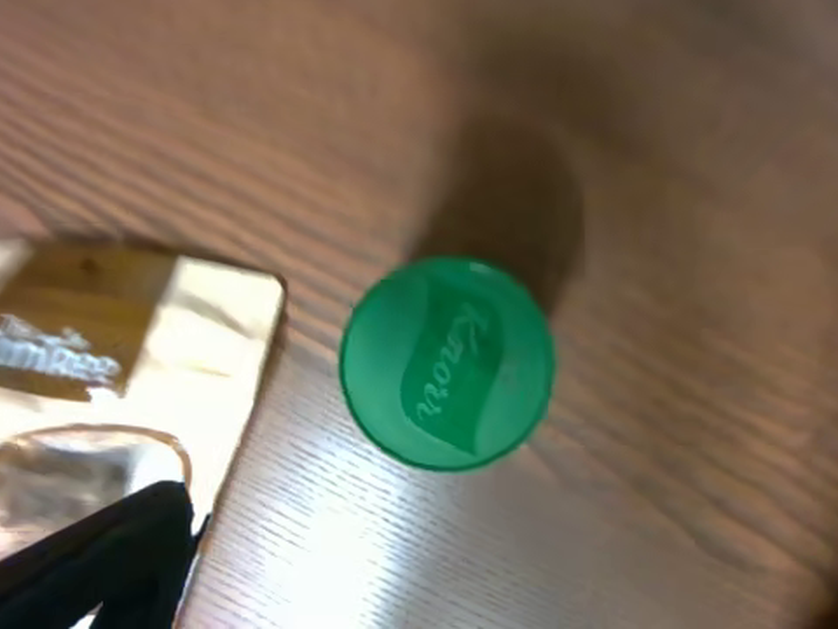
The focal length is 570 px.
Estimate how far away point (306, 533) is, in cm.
26.4
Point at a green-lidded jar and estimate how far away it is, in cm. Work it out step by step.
Pixel: (447, 364)
Opposite edges: (339, 364), (554, 364)
Size in pixels = 554 - 339 = 215 px
Actual size ≈ 6.4 cm
Depth = focal length * actual size / size in pixels = 570 * 6.4 / 215 = 17.0 cm
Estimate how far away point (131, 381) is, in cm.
22.1
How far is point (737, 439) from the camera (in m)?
0.257
